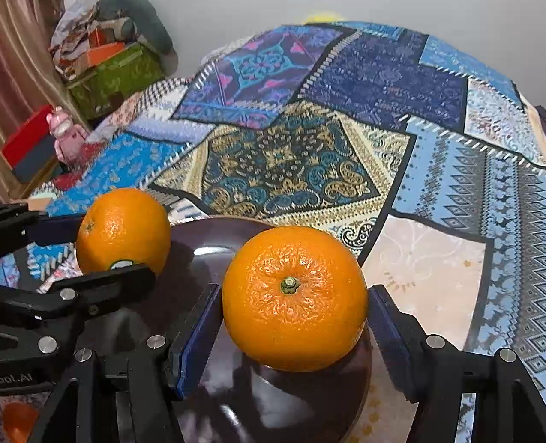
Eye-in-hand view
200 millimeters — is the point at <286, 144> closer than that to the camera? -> Nope
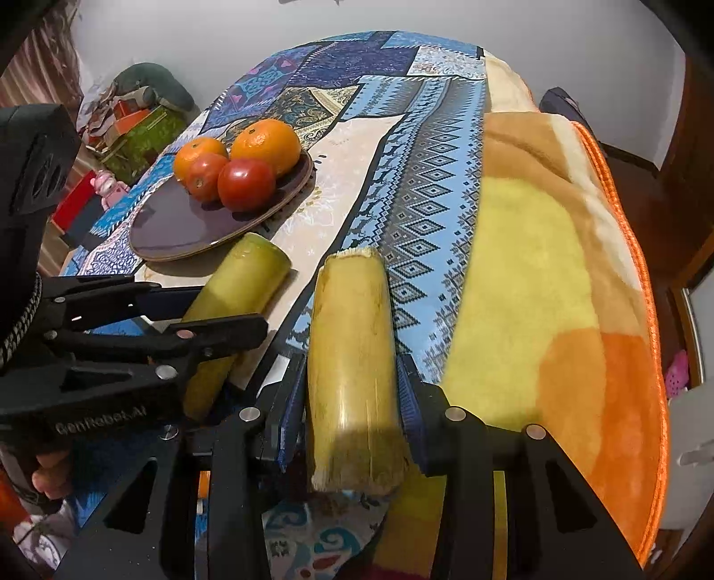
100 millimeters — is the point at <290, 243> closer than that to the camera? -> Nope
